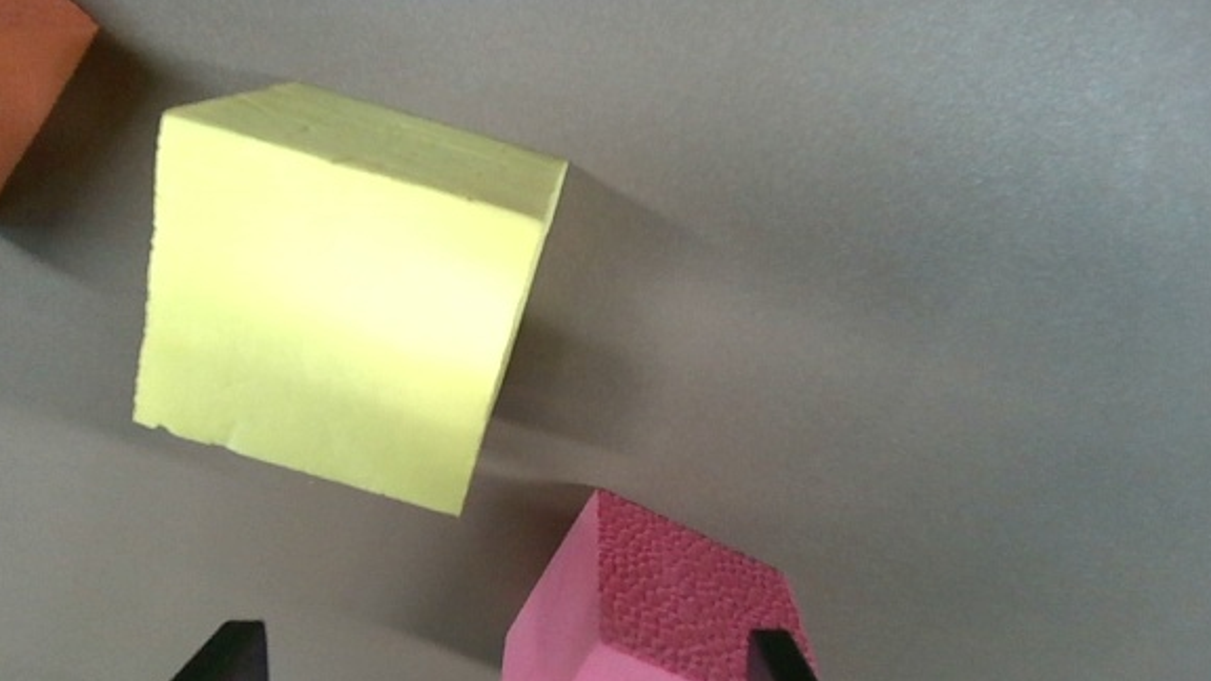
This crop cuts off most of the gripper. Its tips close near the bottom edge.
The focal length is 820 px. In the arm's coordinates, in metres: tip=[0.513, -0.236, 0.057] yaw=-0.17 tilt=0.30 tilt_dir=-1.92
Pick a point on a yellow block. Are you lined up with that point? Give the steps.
Yellow block: at (345, 246)
Going straight down, the gripper lands at: (533, 502)
Error right in the image ≈ -0.023 m
Error up in the image ≈ 0.086 m
Image right, in the arm's axes = (cos(yaw), sin(yaw)) = (cos(-0.17), sin(-0.17)) = (0.986, -0.169)
Image up, in the arm's axes = (-sin(yaw), cos(yaw)) = (0.169, 0.986)
Move = error right · image right + error up · image up = -0.023 · (0.986, -0.169) + 0.086 · (0.169, 0.986) = (-0.008, 0.089) m
New position = tip + move = (0.513, -0.236) + (-0.008, 0.089) = (0.505, -0.147) m
Length of the move = √((-0.008)² + 0.089²) = 0.089 m
Lined up (within 0.02 m)? 0.089 ≥ 0.02, so no
